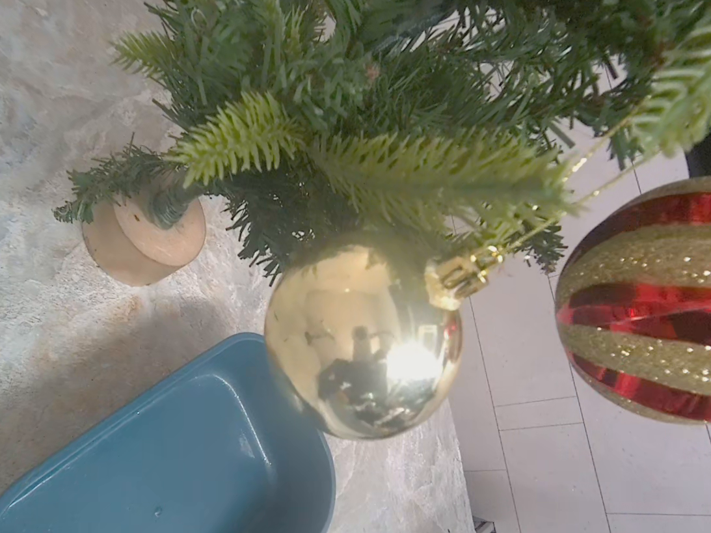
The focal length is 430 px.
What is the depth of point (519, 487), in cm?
71.6
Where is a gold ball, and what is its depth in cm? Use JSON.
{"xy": [362, 318], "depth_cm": 11.0}
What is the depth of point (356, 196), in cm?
14.0
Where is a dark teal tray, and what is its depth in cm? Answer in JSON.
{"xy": [193, 489], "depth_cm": 33.3}
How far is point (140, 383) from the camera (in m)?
0.32
